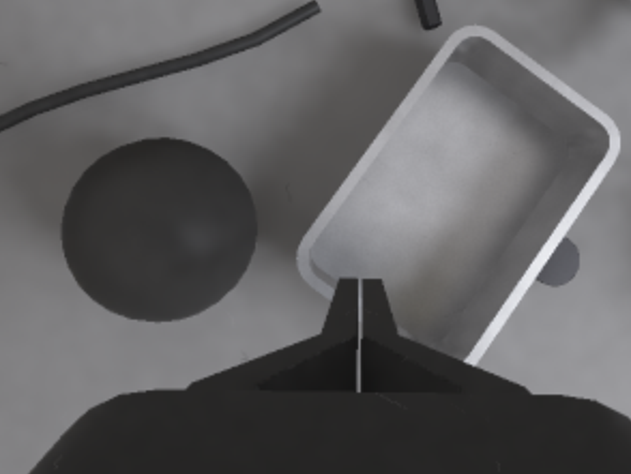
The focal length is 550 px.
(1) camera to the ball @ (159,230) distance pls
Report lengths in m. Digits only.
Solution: 0.150
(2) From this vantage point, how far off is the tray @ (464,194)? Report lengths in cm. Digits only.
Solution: 20.0
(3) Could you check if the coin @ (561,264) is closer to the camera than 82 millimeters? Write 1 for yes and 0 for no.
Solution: 0
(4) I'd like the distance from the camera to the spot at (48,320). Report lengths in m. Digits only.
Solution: 0.208
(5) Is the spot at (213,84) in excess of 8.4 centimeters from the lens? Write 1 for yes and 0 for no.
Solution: 1
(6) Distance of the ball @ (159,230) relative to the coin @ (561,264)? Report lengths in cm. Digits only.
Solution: 14.3
